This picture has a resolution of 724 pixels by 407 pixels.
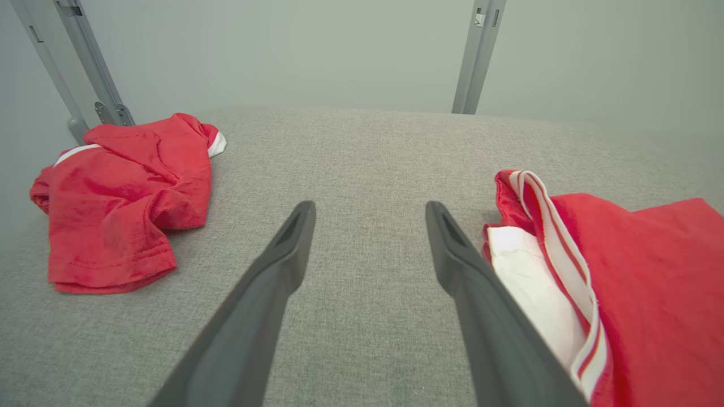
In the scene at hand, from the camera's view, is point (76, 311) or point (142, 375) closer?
point (142, 375)

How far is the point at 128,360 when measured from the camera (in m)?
0.155

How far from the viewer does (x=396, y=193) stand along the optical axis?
0.263 meters

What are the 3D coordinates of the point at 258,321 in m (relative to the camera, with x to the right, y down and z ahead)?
(-0.024, 0.029, 0.063)

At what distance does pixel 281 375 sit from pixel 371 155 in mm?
226

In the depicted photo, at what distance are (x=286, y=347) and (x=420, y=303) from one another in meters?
0.088

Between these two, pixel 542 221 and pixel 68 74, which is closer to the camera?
pixel 542 221

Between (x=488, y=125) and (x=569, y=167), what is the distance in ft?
0.432

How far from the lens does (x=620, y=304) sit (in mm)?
152

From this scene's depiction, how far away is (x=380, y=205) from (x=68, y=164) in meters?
0.269

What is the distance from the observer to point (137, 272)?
17.4 cm

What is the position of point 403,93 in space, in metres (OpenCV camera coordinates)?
(0.112, -0.270, 0.737)

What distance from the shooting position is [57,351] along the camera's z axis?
15.5 cm

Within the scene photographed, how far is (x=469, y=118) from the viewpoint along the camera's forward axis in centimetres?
42.6

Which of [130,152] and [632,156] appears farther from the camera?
[632,156]

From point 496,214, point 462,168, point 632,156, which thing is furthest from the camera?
point 632,156

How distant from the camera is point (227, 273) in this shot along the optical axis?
0.643ft

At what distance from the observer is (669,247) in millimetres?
176

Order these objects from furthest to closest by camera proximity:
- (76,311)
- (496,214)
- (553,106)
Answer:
(553,106) > (496,214) > (76,311)

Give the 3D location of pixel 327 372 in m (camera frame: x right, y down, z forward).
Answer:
(-0.019, 0.101, 0.154)

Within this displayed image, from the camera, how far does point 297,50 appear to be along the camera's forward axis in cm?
69.0

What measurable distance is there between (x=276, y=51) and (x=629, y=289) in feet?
2.547

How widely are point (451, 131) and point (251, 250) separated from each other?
0.962 feet
